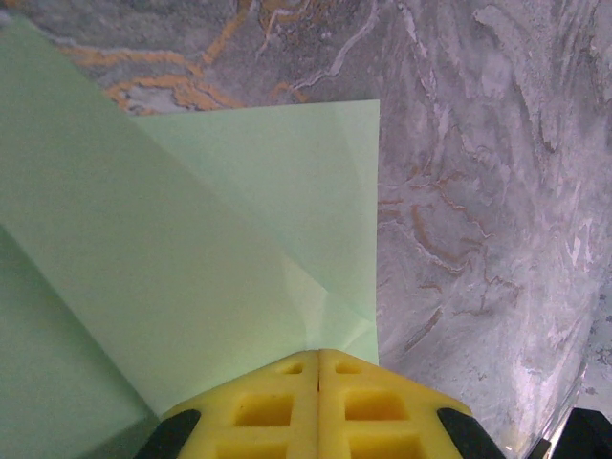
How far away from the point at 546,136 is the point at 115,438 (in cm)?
20.7

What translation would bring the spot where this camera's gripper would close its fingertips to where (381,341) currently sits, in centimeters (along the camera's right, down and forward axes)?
(2.0, -0.1, 2.2)

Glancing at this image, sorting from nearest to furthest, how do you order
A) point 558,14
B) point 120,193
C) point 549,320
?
point 120,193 → point 558,14 → point 549,320

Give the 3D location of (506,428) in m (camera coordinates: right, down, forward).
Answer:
(0.142, 0.144, 0.270)

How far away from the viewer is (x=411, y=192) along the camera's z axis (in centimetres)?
10.8

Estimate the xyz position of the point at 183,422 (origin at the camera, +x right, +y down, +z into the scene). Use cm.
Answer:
(-2.1, 3.1, 6.1)

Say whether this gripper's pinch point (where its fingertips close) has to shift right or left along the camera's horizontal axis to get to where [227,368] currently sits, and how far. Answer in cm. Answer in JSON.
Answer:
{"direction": "left", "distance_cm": 1.8}

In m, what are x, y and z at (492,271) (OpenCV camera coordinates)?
(0.084, 0.019, 0.172)

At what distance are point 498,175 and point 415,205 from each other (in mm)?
61

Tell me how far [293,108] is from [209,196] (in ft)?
0.079

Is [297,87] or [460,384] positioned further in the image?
[460,384]

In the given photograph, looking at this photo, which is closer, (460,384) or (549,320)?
(460,384)

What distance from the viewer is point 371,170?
93 millimetres

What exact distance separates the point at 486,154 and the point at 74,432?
0.468 ft

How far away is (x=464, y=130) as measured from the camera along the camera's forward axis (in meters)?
0.122

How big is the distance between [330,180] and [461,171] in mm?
65

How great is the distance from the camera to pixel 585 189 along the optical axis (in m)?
0.273

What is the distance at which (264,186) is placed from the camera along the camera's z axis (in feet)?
0.230

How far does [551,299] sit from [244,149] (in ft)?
0.949

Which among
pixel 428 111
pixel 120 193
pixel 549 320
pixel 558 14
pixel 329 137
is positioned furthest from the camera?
pixel 549 320

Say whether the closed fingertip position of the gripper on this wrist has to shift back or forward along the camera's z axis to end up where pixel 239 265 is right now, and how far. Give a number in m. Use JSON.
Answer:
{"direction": "back", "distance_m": 0.023}

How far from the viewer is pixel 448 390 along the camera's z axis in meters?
0.167

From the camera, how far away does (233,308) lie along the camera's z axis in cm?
7.1

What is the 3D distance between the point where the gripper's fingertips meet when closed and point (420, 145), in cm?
6.7

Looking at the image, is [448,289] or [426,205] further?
[448,289]

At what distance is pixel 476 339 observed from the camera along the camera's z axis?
6.98 inches

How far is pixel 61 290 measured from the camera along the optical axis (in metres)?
0.050
